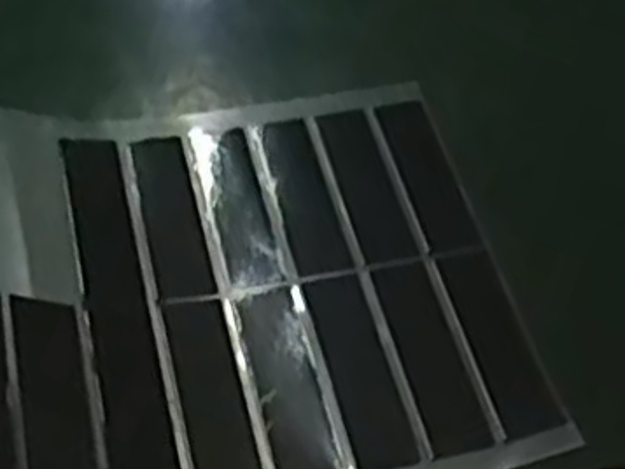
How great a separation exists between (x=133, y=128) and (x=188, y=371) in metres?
0.100

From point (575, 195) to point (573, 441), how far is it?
0.097 metres

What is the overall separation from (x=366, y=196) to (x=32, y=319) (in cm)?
11.6

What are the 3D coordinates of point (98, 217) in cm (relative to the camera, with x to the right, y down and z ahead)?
(-6.8, -0.5, 34.8)

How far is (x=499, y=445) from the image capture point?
0.302 meters

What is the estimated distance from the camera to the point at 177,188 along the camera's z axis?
1.192ft

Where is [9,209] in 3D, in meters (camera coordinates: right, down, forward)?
(-0.095, -0.008, 0.347)

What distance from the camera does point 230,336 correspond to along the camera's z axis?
32.6cm

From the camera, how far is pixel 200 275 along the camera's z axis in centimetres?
33.9

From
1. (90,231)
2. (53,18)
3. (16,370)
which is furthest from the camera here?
(53,18)

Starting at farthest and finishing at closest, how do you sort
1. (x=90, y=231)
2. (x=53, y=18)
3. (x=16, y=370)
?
(x=53, y=18) > (x=90, y=231) > (x=16, y=370)

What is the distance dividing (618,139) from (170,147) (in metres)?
0.156

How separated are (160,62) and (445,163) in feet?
0.368

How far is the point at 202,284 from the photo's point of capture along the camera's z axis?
337 mm

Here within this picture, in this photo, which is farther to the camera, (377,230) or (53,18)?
(53,18)

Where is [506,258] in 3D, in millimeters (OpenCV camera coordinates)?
(63, 8, 347)

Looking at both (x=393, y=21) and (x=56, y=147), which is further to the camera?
(x=393, y=21)

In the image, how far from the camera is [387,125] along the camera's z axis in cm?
38.7

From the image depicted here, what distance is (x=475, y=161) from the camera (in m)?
0.374

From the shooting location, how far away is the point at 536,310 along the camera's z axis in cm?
33.4

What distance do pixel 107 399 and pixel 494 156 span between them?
0.517ft

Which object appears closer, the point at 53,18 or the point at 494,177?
the point at 494,177

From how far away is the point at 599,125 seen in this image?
1.238ft
